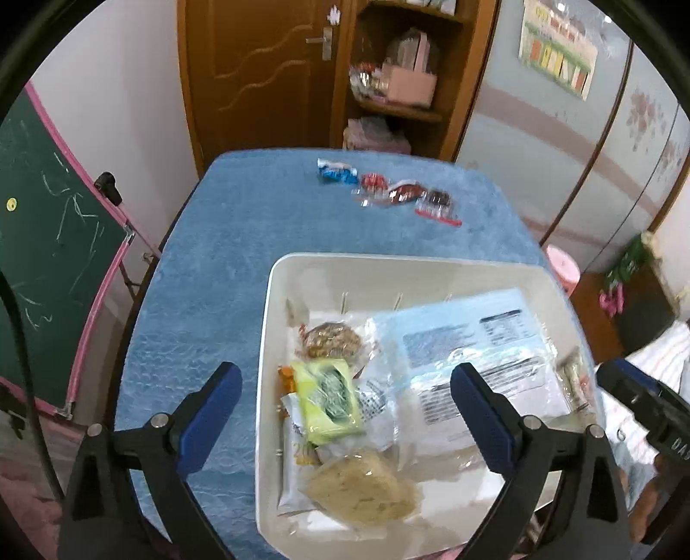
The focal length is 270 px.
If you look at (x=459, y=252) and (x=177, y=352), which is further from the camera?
(x=459, y=252)

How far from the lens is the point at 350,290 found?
26.1 cm

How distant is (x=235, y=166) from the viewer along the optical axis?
1.526ft

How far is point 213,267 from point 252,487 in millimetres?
262

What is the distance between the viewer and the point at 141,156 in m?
0.80

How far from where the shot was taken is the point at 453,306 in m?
0.21

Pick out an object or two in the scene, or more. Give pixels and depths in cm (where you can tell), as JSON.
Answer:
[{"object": "blue table", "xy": [194, 280], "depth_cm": 30.0}, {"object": "green packet", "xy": [330, 401], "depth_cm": 17.1}, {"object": "white bin", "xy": [276, 302]}]

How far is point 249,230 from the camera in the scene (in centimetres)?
35.8

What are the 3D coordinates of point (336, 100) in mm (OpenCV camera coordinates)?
(-32, -1002, 1124)

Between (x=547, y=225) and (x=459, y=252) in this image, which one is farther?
(x=547, y=225)

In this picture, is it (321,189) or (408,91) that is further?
(408,91)

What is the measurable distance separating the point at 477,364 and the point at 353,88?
115.4 cm

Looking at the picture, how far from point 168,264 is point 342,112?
128.7 cm

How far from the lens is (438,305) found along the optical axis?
0.707 feet

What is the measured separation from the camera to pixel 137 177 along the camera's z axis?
32.17 inches

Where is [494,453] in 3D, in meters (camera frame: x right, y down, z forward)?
(0.049, 0.052, 0.063)

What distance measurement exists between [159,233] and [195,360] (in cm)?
121.1

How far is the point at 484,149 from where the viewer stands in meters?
0.77
